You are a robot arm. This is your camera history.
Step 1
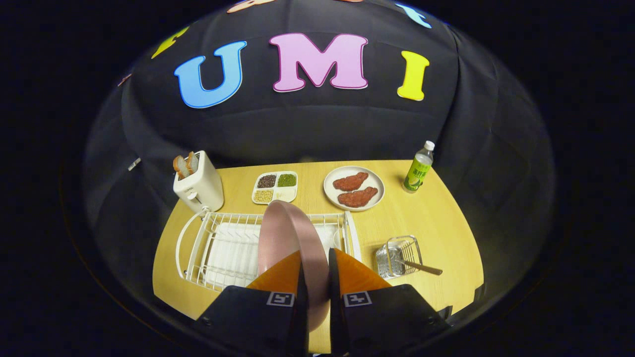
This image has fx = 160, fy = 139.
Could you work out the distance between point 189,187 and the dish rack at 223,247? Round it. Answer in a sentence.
I'd say 0.23 metres.
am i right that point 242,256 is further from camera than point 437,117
no
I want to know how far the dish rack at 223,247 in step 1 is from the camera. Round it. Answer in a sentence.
The depth is 0.37 metres.
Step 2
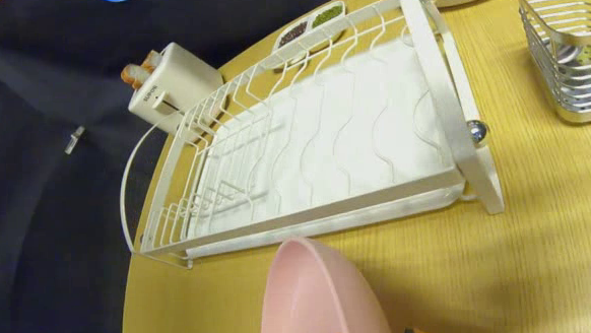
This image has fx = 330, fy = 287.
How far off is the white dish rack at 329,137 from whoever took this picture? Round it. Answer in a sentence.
It's roughly 0.36 metres from the lens.
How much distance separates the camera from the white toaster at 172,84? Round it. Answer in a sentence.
The depth is 0.54 metres.
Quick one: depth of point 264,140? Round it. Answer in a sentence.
The camera is 0.45 metres from point 264,140.
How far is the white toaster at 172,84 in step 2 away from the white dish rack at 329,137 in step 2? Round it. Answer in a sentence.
It comes to 0.34 metres.
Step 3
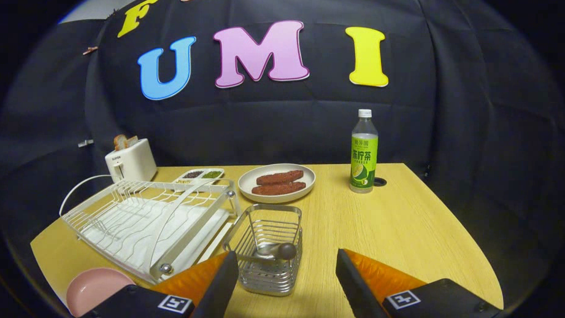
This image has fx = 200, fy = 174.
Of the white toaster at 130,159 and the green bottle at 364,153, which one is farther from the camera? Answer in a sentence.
The white toaster is the more distant one.
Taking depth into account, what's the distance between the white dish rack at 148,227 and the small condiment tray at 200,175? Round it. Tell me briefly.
Just about 0.30 metres.
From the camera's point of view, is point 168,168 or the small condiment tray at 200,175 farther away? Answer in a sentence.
Point 168,168 is the more distant one.
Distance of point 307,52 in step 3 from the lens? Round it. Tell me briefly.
0.63 metres or so.
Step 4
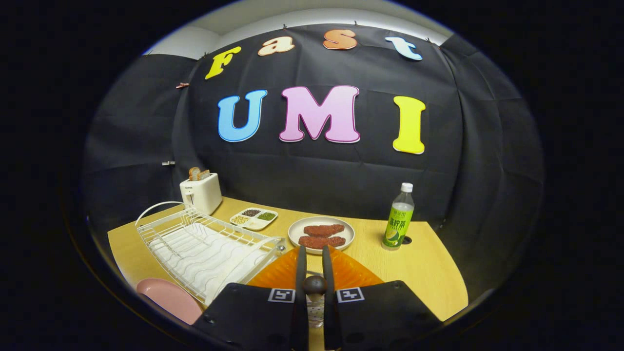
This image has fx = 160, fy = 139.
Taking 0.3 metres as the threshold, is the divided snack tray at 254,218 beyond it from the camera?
yes
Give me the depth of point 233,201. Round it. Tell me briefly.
Looks like 0.74 metres.
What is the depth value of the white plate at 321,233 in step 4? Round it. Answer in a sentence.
I'd say 0.47 metres.
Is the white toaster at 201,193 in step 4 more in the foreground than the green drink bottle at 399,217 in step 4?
no
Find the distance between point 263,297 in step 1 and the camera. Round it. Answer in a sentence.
That's 0.06 metres.
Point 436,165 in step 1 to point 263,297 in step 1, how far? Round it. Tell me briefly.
Best guess: 1.13 metres.
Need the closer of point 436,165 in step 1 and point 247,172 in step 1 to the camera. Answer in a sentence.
I'd say point 247,172 in step 1.
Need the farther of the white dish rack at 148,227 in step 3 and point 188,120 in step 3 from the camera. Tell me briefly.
Probably point 188,120 in step 3.
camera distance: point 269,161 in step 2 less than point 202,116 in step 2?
yes
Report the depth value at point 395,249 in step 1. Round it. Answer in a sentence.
The camera is 0.35 metres from point 395,249 in step 1.
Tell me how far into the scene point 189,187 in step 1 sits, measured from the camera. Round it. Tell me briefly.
Roughly 0.36 metres.
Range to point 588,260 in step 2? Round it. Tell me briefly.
About 0.14 metres from the camera.
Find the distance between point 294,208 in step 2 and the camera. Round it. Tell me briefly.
Looks like 0.34 metres.
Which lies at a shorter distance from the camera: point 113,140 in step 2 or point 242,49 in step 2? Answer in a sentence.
It's point 242,49 in step 2.
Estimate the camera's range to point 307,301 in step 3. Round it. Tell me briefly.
About 0.19 metres from the camera.
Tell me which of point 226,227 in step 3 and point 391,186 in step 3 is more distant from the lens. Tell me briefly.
Point 391,186 in step 3, by depth.
